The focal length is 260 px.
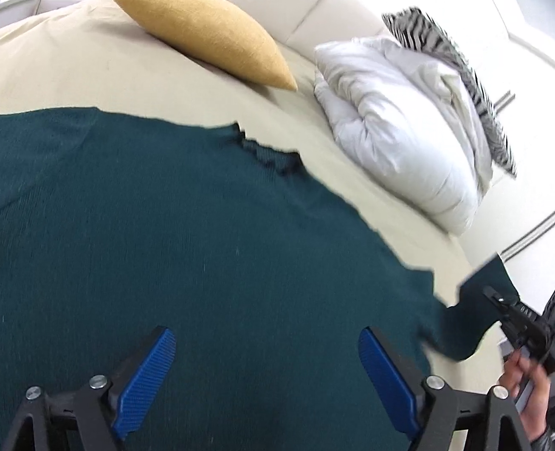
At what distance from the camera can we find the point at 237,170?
247mm

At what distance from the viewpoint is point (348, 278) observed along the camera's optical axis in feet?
0.837

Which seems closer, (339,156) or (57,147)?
(57,147)

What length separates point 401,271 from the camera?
350mm

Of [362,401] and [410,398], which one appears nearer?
[410,398]

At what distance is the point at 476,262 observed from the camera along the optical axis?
1.386 metres

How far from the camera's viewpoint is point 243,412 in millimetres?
118

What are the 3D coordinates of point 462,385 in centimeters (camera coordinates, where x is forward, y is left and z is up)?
(32.2, -34.7, -27.8)

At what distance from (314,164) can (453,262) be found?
61.0 centimetres

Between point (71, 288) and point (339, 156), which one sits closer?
point (71, 288)

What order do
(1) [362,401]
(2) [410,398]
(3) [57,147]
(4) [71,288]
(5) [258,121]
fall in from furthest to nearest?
(5) [258,121]
(1) [362,401]
(3) [57,147]
(4) [71,288]
(2) [410,398]

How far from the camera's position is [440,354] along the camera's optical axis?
320 millimetres

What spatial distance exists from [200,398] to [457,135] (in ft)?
2.409

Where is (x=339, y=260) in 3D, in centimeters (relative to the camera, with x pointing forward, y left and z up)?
(26.2, -6.4, -3.5)

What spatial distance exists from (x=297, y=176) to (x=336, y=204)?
0.211 feet

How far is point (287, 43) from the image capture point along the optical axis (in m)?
1.266

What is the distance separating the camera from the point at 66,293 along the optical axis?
0.319 feet

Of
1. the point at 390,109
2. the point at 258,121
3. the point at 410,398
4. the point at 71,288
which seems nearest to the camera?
the point at 410,398

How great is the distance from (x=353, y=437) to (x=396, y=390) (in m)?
0.126

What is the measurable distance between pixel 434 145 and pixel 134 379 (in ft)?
2.078

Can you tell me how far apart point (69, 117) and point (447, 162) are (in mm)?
690

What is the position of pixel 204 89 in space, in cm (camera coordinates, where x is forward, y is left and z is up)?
(34.3, 10.4, 20.5)

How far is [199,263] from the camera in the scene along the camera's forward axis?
6.27 inches
